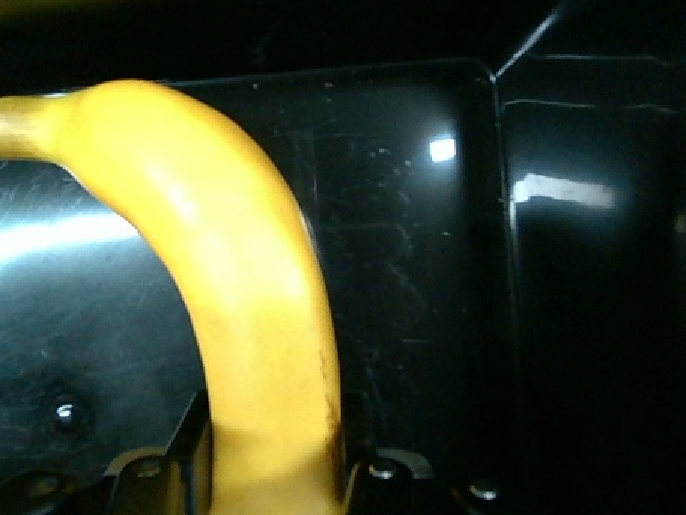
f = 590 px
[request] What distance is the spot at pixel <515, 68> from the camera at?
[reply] About 176 mm.
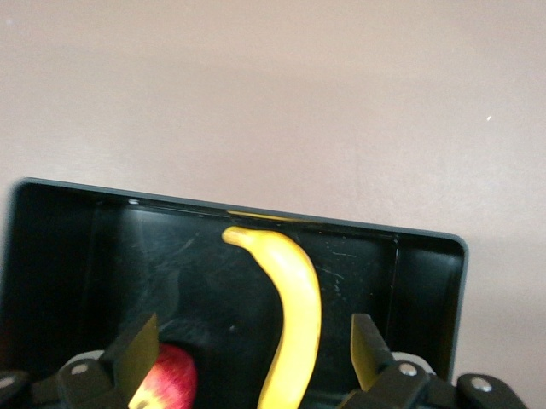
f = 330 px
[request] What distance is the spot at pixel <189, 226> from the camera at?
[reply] About 324 mm.
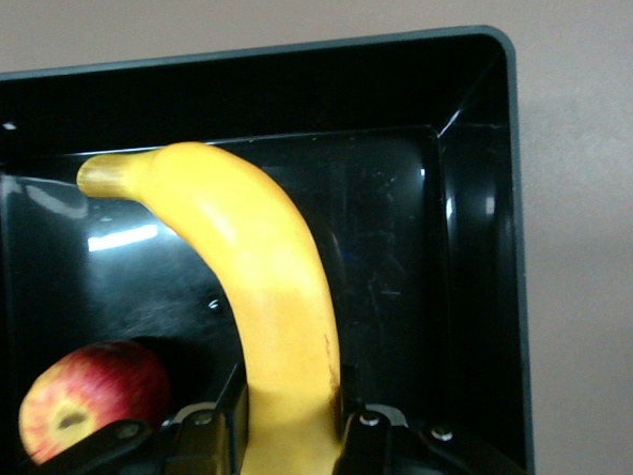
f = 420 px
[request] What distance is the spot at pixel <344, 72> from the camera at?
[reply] About 189 mm.
